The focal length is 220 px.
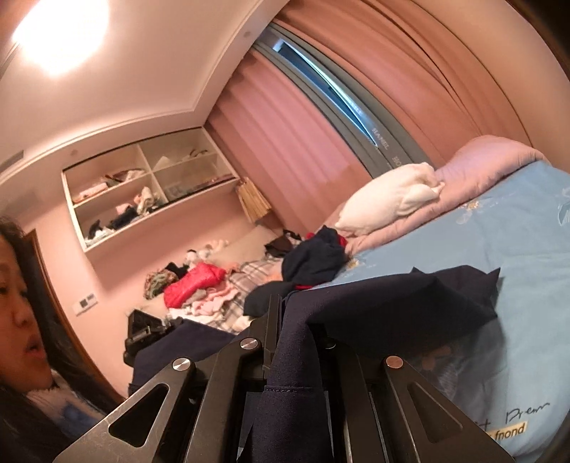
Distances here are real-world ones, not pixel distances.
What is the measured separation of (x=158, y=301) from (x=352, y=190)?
1.366m

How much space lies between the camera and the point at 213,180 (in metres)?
1.652

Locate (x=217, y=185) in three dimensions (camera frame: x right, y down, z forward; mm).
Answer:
(-519, -457, 1622)

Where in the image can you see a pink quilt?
(474, 167)

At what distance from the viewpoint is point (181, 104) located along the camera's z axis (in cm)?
131.6

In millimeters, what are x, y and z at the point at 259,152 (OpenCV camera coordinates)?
(-193, -710, 1609)

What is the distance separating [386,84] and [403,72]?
15.5 cm

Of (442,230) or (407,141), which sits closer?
(442,230)

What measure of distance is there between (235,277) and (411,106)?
4.901 feet

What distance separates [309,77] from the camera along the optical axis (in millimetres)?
1163

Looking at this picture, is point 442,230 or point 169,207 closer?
point 442,230

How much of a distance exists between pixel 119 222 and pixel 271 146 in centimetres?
120.3

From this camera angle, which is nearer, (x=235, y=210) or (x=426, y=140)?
(x=426, y=140)

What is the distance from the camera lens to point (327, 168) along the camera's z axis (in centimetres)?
139.7

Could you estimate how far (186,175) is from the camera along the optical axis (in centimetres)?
159.3

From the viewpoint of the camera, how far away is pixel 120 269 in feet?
3.868

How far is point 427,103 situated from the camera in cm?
92.7

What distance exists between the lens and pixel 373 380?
0.208ft
